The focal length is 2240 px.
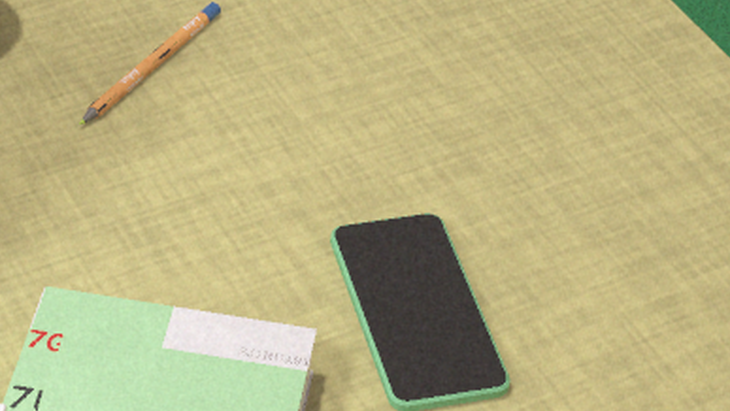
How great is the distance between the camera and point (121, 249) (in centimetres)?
128.8

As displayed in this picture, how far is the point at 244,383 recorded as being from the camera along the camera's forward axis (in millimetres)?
1175

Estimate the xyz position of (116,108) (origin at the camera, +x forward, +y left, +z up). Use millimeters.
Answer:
(1376, 153, 60)

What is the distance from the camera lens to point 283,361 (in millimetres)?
1189

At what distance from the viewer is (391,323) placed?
1.250 m

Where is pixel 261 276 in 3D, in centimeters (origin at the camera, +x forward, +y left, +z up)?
(128.1, 5.9, -4.0)

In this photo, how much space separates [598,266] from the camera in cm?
130.4

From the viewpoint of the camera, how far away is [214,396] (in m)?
1.167

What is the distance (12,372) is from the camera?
3.987 ft

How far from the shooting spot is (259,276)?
1.280 metres
